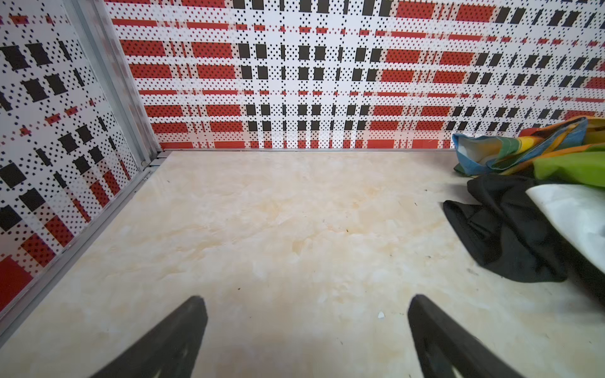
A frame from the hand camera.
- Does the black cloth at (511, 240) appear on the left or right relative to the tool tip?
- Right
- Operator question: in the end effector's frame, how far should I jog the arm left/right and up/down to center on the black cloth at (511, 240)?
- Right by 25 centimetres; down by 8 centimetres
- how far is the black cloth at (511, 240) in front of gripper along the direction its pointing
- 14 centimetres
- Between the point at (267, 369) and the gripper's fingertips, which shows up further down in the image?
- The point at (267, 369)
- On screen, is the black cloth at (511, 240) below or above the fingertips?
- Above
